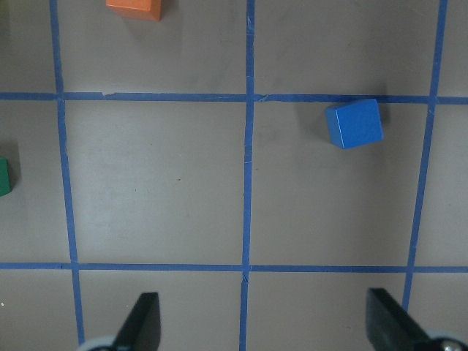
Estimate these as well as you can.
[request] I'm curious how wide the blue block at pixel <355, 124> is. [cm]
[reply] Somewhere near 6.3 cm.
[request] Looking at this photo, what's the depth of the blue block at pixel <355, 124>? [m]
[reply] 0.398 m.
